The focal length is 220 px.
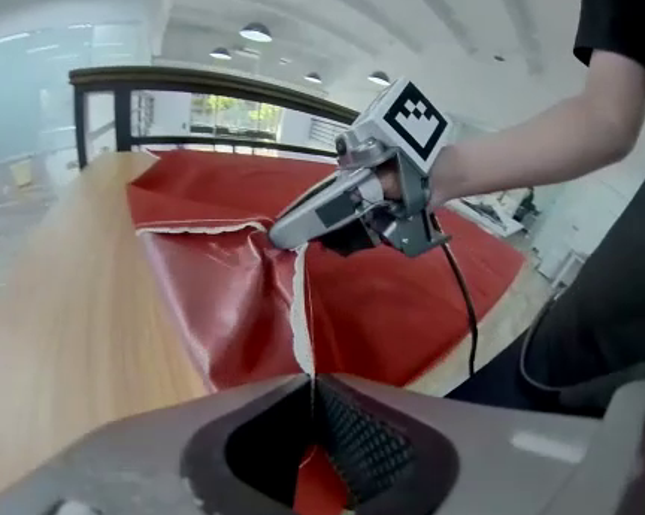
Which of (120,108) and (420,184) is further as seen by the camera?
(120,108)

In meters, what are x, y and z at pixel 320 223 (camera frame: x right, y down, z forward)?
(-0.002, -0.028, 0.182)

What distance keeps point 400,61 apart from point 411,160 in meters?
7.240

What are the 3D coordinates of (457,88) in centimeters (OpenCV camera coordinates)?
(322.9, -396.7, 424.5)

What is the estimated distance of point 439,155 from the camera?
0.655ft

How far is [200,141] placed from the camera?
730 mm

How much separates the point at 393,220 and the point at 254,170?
500 mm

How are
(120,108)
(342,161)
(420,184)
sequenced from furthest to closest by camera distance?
(120,108) > (342,161) > (420,184)

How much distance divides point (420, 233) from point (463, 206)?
3.684 feet

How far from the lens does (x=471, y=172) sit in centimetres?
20.5

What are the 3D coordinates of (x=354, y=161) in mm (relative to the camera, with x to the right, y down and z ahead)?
(30, -87, 197)

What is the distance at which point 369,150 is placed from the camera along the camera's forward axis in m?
0.177

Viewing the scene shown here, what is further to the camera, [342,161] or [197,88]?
[197,88]

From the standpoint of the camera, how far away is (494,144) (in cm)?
19.7

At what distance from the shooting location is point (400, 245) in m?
0.214

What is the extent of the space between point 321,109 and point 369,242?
0.916 meters

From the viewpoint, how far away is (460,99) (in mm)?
4324

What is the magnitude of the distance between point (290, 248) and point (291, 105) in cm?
88.9

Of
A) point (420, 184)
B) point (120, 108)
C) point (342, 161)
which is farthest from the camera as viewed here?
point (120, 108)

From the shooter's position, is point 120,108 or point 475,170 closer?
point 475,170

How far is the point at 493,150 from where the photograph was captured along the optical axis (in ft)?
0.648

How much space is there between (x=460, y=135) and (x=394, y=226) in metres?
7.596

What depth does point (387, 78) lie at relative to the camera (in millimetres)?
4445
